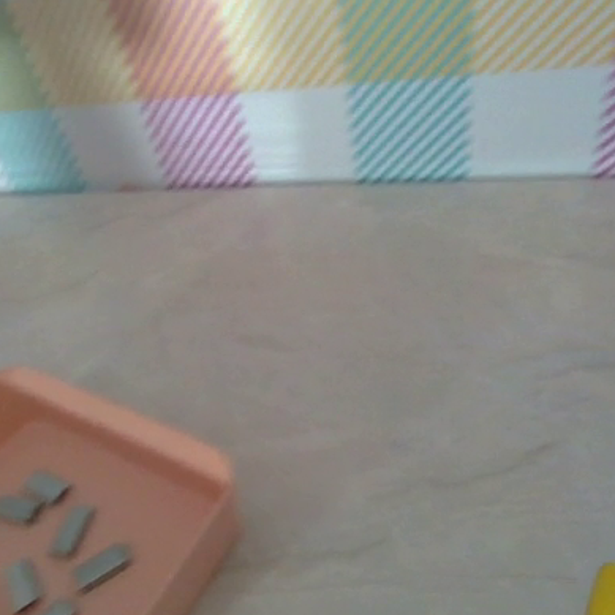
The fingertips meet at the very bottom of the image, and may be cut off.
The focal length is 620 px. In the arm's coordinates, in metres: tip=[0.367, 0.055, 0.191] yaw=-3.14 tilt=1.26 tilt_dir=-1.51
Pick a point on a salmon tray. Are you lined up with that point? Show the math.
Salmon tray: at (147, 459)
Going straight down, the gripper lands: below the picture
Error right in the picture ≈ -0.097 m
Error up in the picture ≈ 0.162 m
Picture right, in the arm's axes = (cos(yaw), sin(yaw)) = (cos(-3.14), sin(-3.14)) = (-1.000, -0.002)
Picture up, in the arm's axes = (-sin(yaw), cos(yaw)) = (0.002, -1.000)
Move = error right × picture right + error up × picture up = -0.097 × (-1.000, -0.002) + 0.162 × (0.002, -1.000) = (0.097, -0.162) m
Goal = tip + move = (0.367, 0.055) + (0.097, -0.162) = (0.464, -0.107) m
Distance to move = √(0.097² + (-0.162)²) = 0.189 m
Lined up (within 0.02 m)? 0.189 ≥ 0.02, so no
